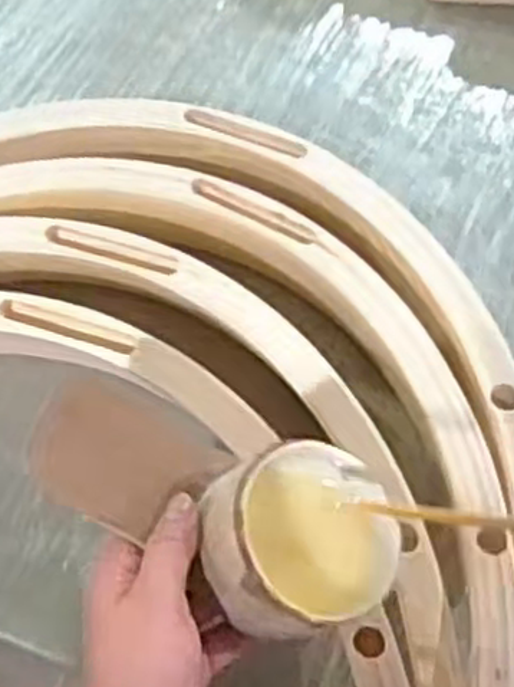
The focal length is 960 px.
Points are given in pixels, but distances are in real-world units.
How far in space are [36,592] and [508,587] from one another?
0.269m

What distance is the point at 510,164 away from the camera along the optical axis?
2.468ft

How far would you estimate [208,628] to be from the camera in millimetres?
450

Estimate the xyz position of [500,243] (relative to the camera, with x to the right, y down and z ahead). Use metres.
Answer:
(0.172, -0.072, 0.712)

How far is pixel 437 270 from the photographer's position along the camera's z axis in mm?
599

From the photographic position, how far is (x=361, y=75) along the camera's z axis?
794 mm

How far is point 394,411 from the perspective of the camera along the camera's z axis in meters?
0.624

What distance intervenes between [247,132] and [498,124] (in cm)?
23.2

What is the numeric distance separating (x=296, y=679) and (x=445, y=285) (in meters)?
0.244

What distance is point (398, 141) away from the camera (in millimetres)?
762

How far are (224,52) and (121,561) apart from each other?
20.26 inches

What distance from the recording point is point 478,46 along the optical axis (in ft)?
2.677

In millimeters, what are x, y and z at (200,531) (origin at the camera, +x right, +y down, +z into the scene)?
(-26, 84, 437)

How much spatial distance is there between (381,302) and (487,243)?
16.7 centimetres

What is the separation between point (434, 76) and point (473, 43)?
2.09 inches

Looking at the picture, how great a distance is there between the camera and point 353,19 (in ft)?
2.715

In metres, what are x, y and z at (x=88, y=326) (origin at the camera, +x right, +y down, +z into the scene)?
(-0.101, -0.010, 0.570)

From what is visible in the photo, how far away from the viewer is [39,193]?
0.648 meters
